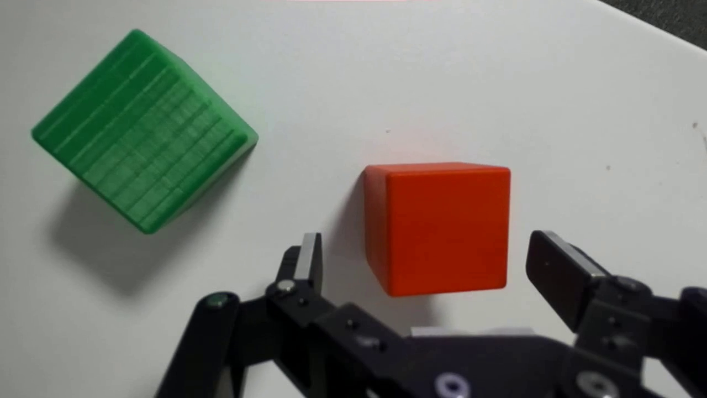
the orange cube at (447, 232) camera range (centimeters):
14.3
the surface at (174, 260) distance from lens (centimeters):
18.0
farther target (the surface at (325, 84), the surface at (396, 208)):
surface at (325, 84)
